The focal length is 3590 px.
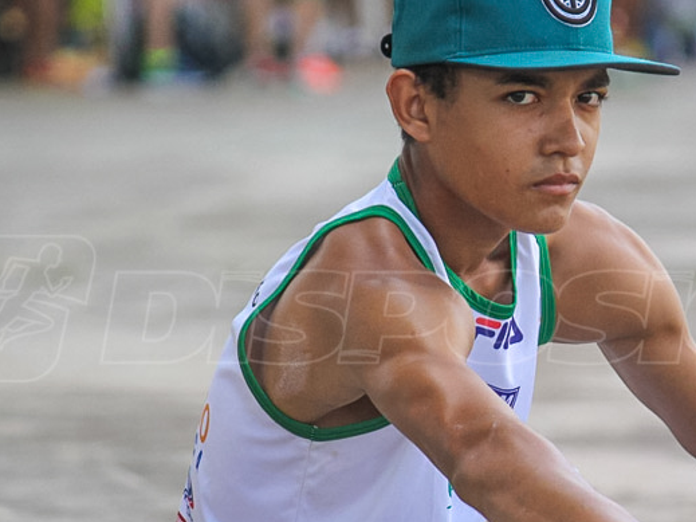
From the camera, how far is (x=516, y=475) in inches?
169

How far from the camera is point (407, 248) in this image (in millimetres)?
4832

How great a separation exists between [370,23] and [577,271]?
24445mm

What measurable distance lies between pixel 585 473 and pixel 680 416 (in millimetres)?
3134

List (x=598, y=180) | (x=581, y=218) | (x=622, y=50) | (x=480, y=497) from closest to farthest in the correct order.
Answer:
(x=480, y=497) < (x=581, y=218) < (x=598, y=180) < (x=622, y=50)

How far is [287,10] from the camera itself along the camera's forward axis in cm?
2542

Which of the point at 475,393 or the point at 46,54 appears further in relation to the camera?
the point at 46,54

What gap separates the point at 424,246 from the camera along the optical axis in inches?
191

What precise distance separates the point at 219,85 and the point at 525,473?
2083 centimetres

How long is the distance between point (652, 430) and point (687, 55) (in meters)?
18.9

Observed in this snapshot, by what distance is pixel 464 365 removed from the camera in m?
4.57

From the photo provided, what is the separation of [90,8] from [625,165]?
801cm

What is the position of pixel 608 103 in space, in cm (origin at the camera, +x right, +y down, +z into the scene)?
(158, -95, 2176)

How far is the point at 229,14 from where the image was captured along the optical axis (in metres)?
26.6

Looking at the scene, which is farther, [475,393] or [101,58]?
[101,58]

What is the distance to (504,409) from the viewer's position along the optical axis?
4.42 m

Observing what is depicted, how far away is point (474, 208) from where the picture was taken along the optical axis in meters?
4.96

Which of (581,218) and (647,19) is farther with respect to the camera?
(647,19)

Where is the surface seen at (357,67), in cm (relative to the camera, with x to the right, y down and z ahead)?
(7, -150, 2794)

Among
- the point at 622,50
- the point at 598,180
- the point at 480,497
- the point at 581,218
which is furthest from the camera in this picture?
the point at 622,50

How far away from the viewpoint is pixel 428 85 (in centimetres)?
481

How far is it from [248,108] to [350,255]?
17667 millimetres

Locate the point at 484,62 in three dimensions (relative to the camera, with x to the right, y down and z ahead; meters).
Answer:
(0.17, -0.25, 4.56)
